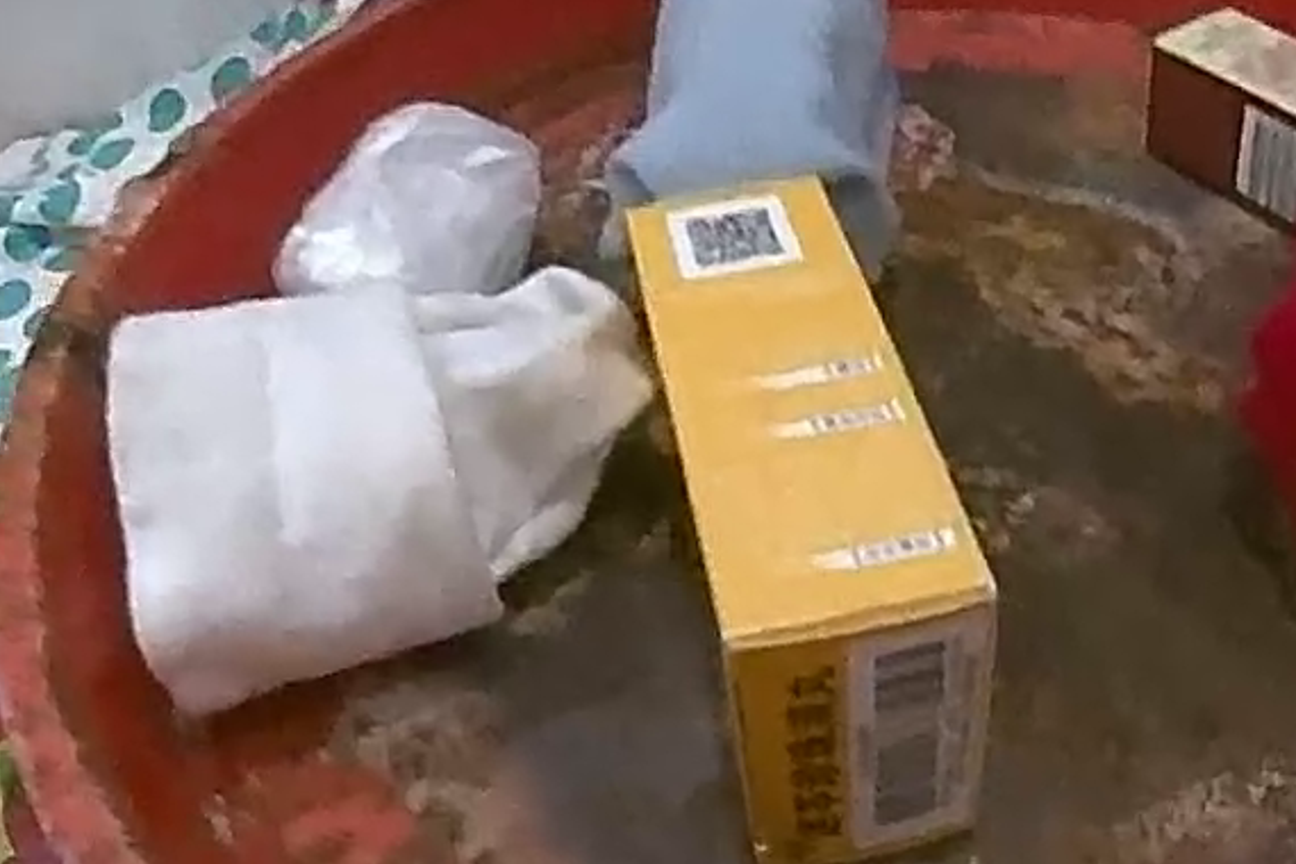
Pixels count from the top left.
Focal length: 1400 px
Would you need to subtract from the box at (851,580)'s x-coordinate to reach the centre's x?

yes

Is a left pan the correct fix for the box at (851,580) being off-centre?

no

